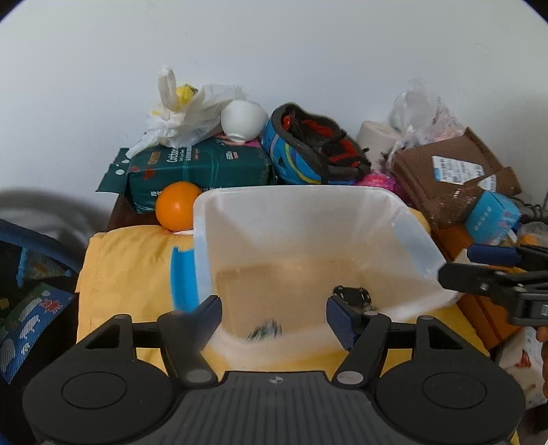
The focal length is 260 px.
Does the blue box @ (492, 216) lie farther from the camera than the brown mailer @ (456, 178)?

Nope.

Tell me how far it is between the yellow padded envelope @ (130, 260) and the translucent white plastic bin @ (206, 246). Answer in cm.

17.8 cm.

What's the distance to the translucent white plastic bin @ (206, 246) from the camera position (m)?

0.218 m.

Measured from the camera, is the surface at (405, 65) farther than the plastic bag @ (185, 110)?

Yep.

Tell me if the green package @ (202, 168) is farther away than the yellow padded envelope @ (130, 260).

Yep.

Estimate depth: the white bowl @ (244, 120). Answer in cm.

44.6 cm.

